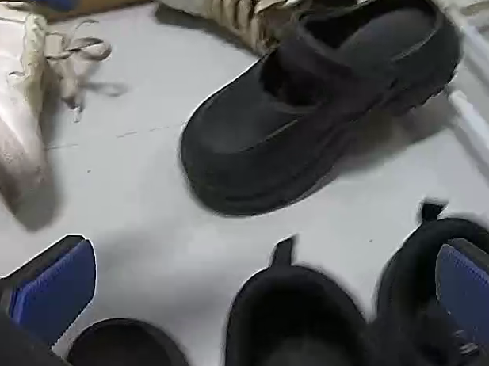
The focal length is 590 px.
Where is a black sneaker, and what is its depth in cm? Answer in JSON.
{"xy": [296, 344], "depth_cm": 35.4}
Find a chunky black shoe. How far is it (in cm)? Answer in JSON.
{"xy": [261, 143], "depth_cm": 45.2}
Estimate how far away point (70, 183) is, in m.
0.523
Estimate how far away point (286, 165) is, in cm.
46.2
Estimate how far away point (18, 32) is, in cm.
54.8
